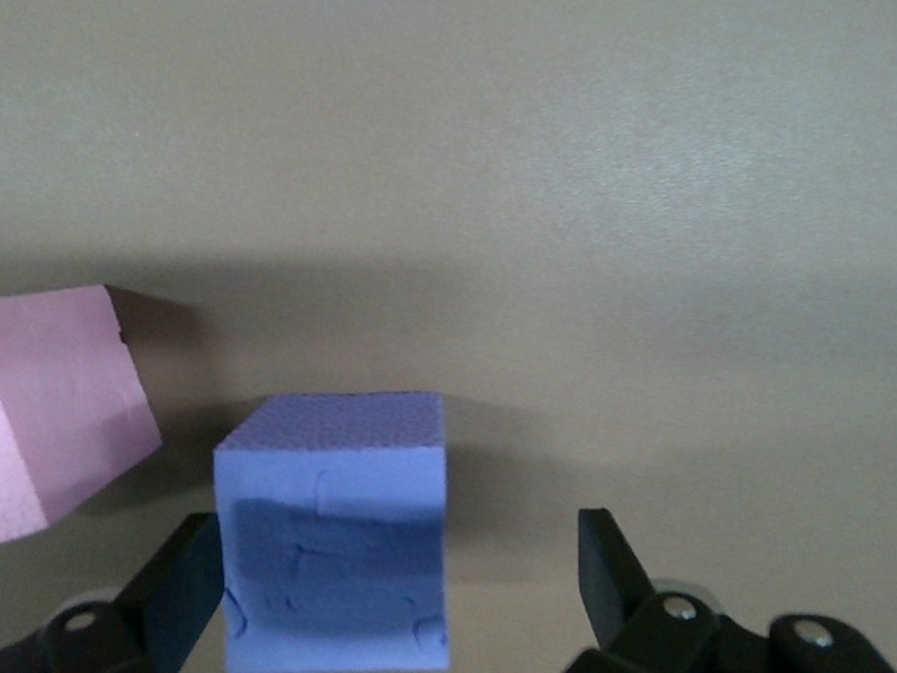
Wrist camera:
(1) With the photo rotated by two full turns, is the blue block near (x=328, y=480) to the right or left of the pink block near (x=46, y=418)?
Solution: right
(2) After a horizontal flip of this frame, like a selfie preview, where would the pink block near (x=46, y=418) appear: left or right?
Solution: right
